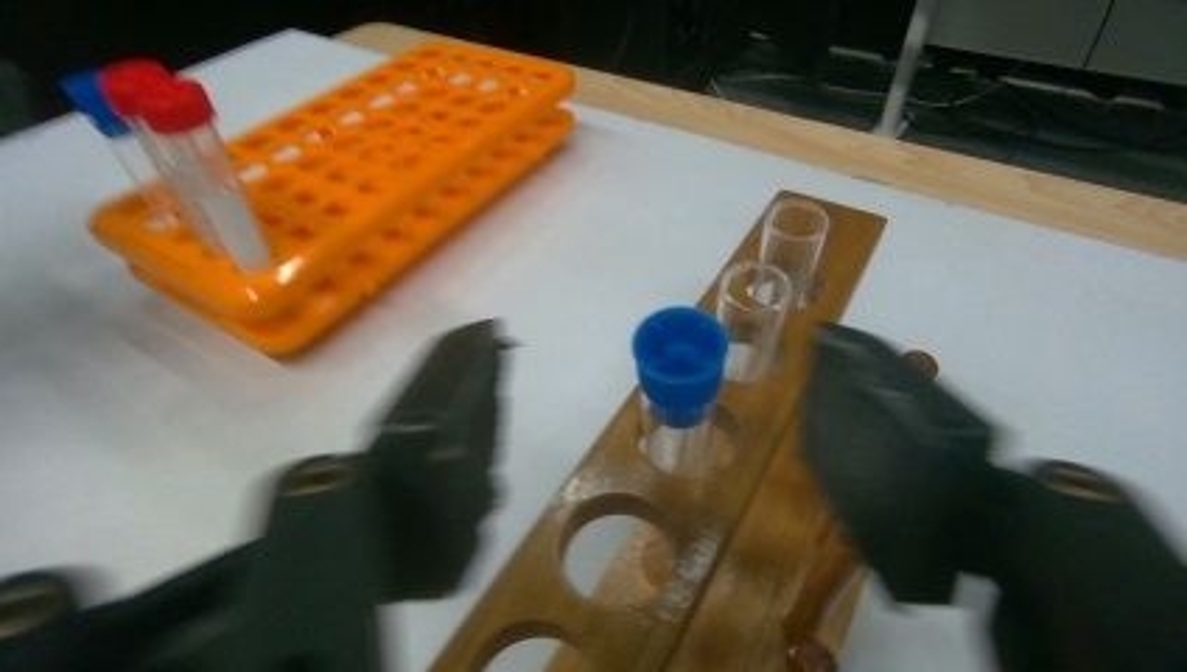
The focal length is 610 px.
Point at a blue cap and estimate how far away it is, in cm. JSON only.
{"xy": [681, 343], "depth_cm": 10.7}
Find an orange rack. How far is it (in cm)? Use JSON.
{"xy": [373, 169], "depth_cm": 29.9}
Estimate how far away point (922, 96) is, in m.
1.722
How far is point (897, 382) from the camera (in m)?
0.076
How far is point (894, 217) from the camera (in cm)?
32.8
